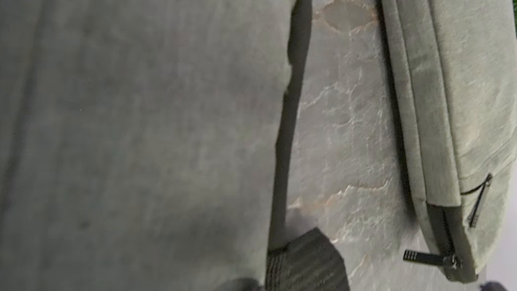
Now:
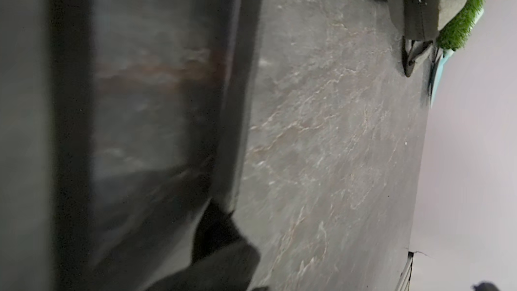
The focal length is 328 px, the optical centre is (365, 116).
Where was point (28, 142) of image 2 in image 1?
out of view
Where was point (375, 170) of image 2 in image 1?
out of view
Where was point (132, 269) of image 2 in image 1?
out of view
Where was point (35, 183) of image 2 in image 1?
out of view
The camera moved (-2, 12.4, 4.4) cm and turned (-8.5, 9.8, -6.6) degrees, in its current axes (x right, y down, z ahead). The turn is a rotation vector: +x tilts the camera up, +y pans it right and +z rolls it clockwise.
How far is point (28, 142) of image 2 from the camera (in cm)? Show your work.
In image 1: out of view, so can't triangulate
Estimated depth ≈ 5.9 cm
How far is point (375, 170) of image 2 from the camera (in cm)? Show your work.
In image 1: out of view, so can't triangulate
Estimated depth ≈ 29.1 cm
